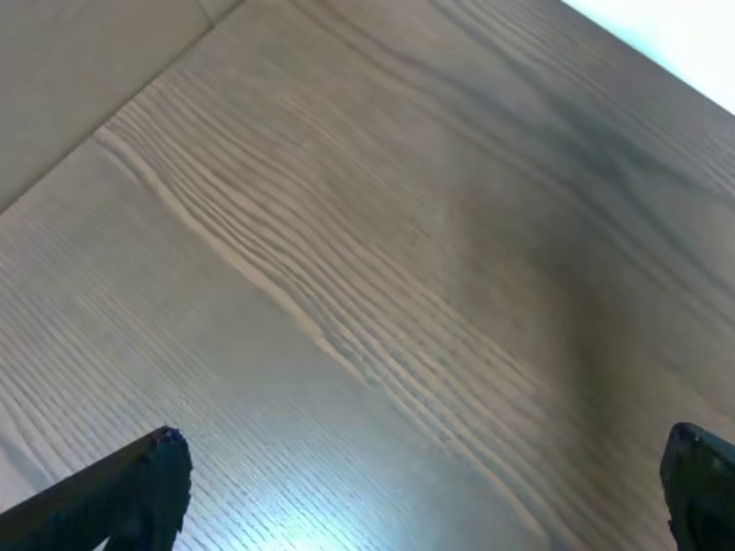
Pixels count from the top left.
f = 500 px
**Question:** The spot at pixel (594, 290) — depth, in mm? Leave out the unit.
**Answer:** 354

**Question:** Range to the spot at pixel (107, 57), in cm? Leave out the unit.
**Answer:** 40.7

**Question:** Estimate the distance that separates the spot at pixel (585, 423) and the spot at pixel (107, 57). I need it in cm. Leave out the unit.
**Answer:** 45.2

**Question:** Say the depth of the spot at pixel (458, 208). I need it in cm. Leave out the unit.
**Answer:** 38.1

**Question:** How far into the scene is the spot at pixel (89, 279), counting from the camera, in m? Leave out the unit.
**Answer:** 0.392

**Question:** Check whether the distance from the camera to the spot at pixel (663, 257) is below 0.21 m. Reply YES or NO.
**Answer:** NO

